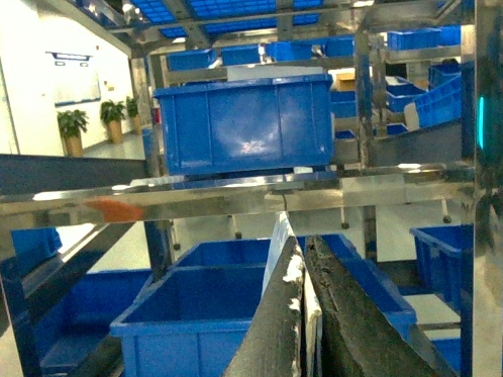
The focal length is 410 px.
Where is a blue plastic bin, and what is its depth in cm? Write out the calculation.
Location: (264, 122)
Endpoints: (163, 131), (330, 119)
Size in the image = sqrt((330 - 163)^2 + (131 - 119)^2) = 167 px
Actual size ≈ 32.9 cm
Depth = focal length * actual size / size in the image = 410 * 32.9 / 167 = 80.8 cm
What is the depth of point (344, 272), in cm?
8.4
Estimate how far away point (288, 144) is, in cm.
79.5
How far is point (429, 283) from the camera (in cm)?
119.9
